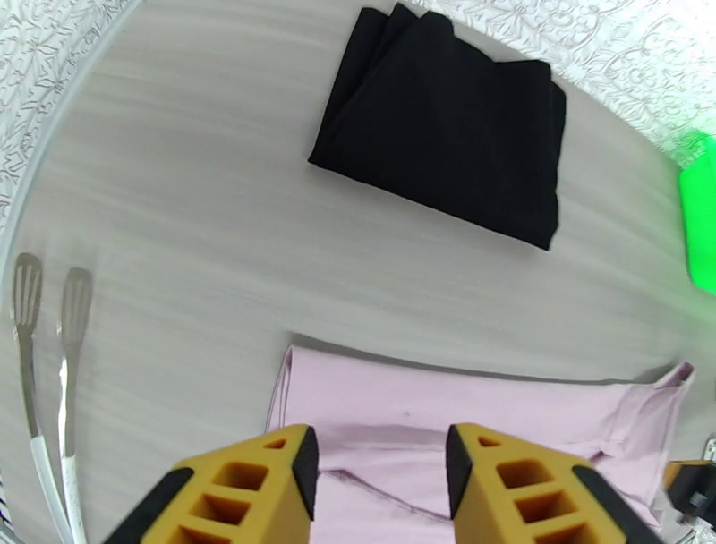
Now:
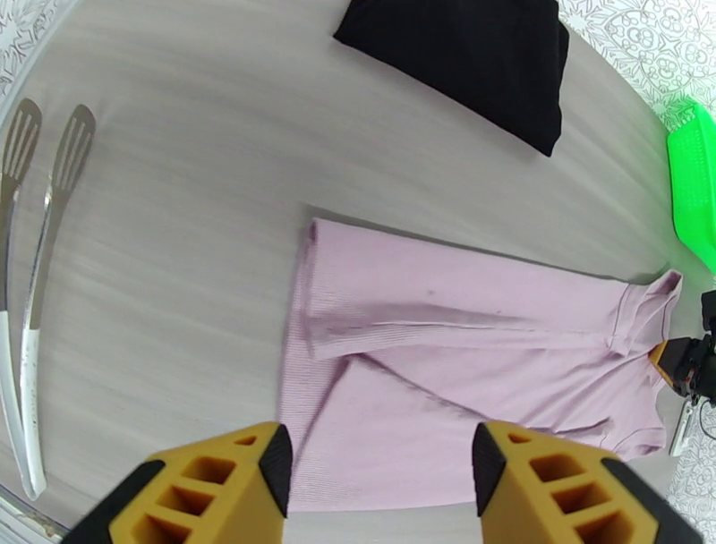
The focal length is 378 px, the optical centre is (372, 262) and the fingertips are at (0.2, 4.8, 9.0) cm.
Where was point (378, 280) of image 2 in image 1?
[351, 404]
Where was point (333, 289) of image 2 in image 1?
[307, 412]
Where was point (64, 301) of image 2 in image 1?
[93, 433]
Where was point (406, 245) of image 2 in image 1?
[382, 371]
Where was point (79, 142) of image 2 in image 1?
[79, 297]
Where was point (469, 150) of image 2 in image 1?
[460, 263]
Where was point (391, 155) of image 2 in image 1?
[376, 283]
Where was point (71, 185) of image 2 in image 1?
[80, 334]
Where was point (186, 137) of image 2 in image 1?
[175, 287]
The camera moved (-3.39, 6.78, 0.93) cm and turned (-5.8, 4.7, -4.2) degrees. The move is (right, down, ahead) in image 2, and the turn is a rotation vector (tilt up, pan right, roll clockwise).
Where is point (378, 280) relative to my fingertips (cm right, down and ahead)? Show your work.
In image 1: (351, 404)
Lens distortion: too large to triangulate
Estimated depth ≈ 26.2 cm
Right of the camera = (x - centre x) · depth / focal length = (378 - 372) · 26.2 / 378 = 0.4 cm
Down from the camera = (y - centre y) · depth / focal length = (280 - 262) · 26.2 / 378 = 1.2 cm
Offset = (right, down, depth) - fingertips = (0.4, 1.2, 26.2) - (0.2, 4.8, 9.0) = (0.2, -3.6, 17.2) cm
Between the fingers? no
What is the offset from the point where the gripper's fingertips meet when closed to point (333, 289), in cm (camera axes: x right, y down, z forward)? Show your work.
In image 1: (307, 412)
Lens distortion: too large to triangulate
Estimated depth ≈ 25.0 cm
Right of the camera = (x - centre x) · depth / focal length = (333 - 372) · 25.0 / 378 = -2.6 cm
Down from the camera = (y - centre y) · depth / focal length = (289 - 262) · 25.0 / 378 = 1.8 cm
Offset = (right, down, depth) - fingertips = (-2.6, 1.8, 25.0) - (0.2, 4.8, 9.0) = (-2.8, -3.0, 16.0) cm
Between the fingers? no
